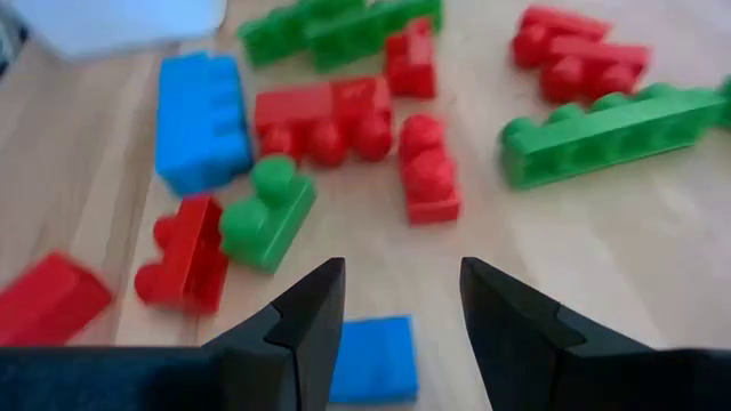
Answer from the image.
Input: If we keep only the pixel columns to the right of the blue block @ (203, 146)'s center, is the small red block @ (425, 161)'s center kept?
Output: yes
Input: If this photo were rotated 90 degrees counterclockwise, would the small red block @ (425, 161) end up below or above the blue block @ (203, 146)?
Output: above
